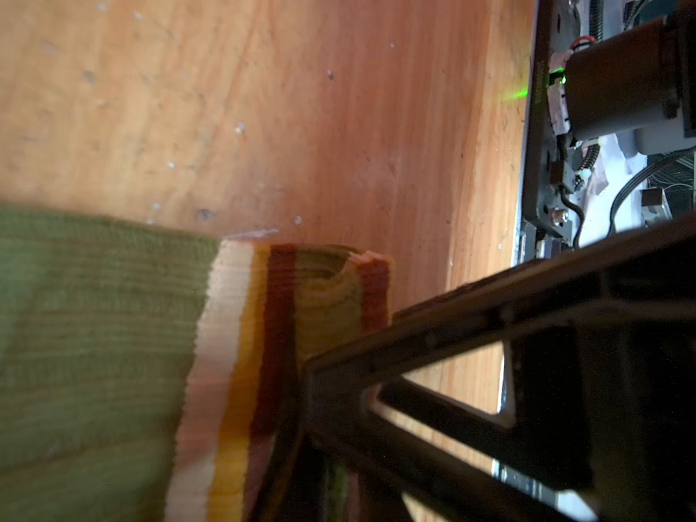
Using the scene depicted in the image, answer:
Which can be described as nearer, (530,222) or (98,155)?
(98,155)

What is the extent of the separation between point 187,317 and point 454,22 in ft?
0.590

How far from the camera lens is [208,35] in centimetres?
7.8

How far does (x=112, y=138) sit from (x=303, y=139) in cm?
5.3

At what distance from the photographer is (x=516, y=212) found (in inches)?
8.02

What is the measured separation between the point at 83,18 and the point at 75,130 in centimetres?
2.4

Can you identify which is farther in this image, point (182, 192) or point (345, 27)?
point (345, 27)

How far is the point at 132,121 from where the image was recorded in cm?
6.8

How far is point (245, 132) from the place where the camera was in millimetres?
85

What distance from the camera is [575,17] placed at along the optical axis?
24.0cm

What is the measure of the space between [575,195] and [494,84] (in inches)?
6.66

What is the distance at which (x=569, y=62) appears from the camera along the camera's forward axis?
208 millimetres

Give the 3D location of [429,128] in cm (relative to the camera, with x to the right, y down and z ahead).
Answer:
(3.9, -5.9, 14.0)

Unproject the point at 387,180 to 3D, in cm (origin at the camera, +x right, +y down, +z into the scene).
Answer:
(1.6, -3.2, 12.3)

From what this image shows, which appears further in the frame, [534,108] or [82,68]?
[534,108]

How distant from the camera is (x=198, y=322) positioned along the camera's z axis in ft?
0.243

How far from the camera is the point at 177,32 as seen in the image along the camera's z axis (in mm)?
73
